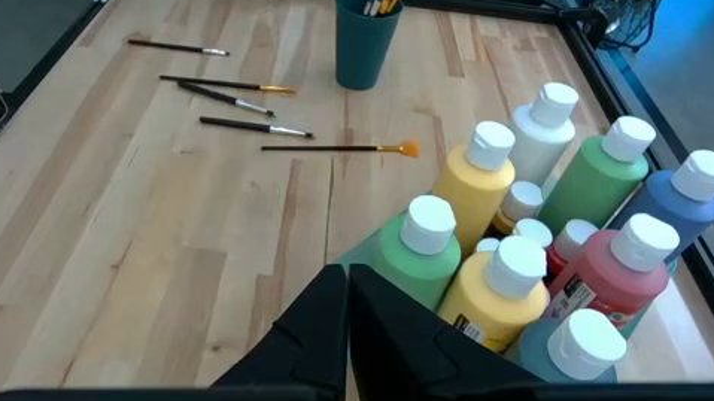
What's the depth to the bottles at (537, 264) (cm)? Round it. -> 26 cm
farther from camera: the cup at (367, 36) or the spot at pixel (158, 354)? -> the cup at (367, 36)
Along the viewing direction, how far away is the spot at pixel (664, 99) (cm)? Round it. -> 246 cm
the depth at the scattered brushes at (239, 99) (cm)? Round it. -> 58 cm
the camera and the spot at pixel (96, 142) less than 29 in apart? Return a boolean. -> true
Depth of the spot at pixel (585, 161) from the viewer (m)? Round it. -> 0.38 m
